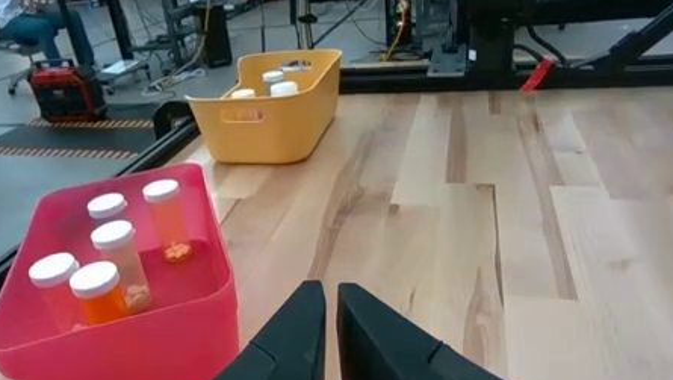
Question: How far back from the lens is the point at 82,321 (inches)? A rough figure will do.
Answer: 11 in, roughly.

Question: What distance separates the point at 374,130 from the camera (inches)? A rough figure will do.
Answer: Its depth is about 23 in.

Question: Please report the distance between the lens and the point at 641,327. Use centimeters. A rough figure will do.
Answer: 31 cm, roughly.

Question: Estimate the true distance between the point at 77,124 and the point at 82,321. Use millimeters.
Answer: Approximately 2920 mm.

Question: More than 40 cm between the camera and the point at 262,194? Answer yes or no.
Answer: yes

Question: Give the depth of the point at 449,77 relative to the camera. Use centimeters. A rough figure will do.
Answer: About 72 cm.

